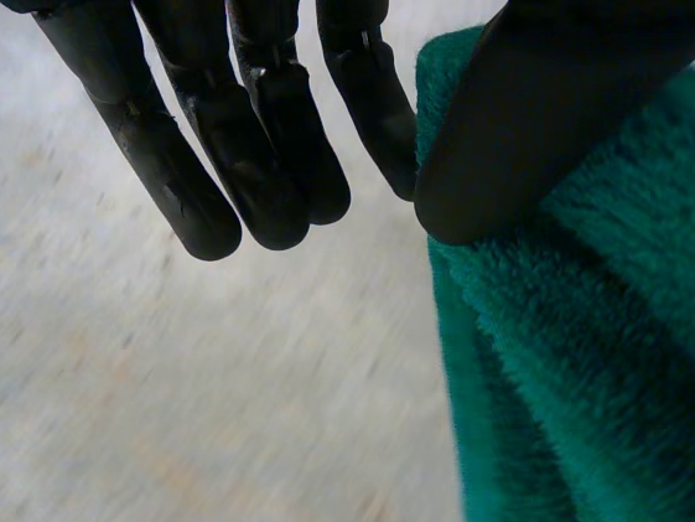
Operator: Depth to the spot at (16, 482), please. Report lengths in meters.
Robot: The camera is 0.517m from the spot at (16, 482).
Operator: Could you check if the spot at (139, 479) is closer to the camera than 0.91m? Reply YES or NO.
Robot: YES
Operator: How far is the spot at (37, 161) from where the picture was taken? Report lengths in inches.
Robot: Around 26.3in.
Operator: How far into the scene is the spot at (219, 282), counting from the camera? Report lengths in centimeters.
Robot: Depth: 58.6cm.
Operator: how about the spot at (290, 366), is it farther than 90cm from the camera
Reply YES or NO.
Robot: NO
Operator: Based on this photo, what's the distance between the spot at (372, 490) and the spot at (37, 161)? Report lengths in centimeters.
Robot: About 61.8cm apart.
